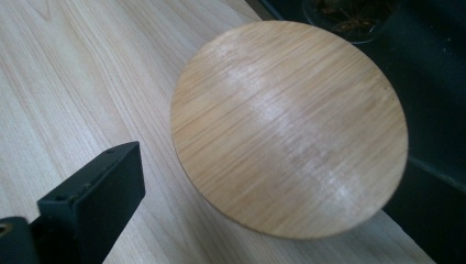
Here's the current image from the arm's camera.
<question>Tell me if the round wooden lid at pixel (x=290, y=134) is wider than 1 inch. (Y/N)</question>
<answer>Y</answer>
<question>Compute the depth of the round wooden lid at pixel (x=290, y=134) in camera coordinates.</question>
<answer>0.064 meters</answer>
